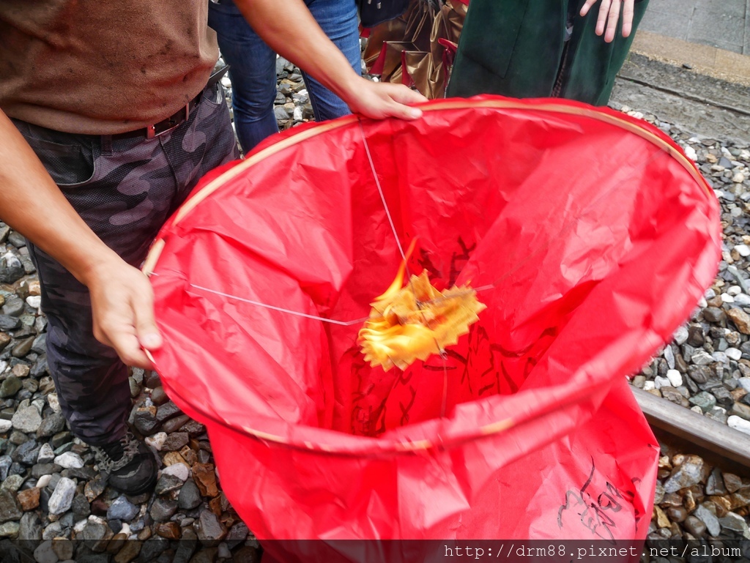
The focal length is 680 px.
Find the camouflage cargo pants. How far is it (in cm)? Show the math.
Position in the image: (128, 228)
Endpoints: (74, 433), (206, 88)
Size in pixels = √((206 - 74)² + (433 - 88)²) = 369 px
Real size ≈ 75.3 cm
Distance from the camera = focal length · real size / size in pixels = 680 · 75.3 / 369 = 138.8 cm
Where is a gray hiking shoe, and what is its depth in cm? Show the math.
Position in the image: (127, 465)
Endpoints: (103, 445), (152, 487)
Size in pixels = √((152 - 103)² + (487 - 445)²) = 65 px
Real size ≈ 16.9 cm
Distance from the camera = focal length · real size / size in pixels = 680 · 16.9 / 65 = 176.8 cm
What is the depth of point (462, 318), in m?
1.659
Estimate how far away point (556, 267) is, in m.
1.492
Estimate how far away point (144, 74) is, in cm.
123.9
